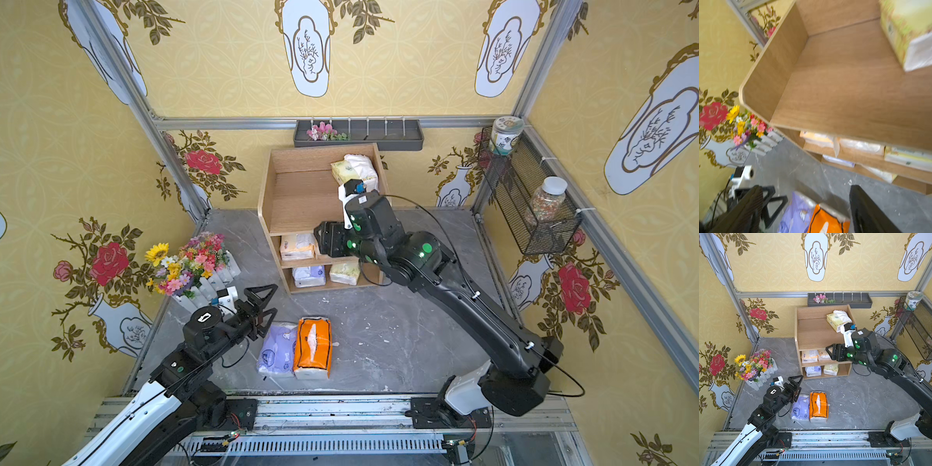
(1) Need the left-right offset of the white pack at <920, 161> wrt the fingertips. Use cm. Answer in a sentence.
Solution: That's 19.1 cm right.
(2) By how much should the gripper move forward to bring its tips level with the white pack at <920, 161>, in cm? Tell me briefly.
Solution: 10.2 cm ahead.
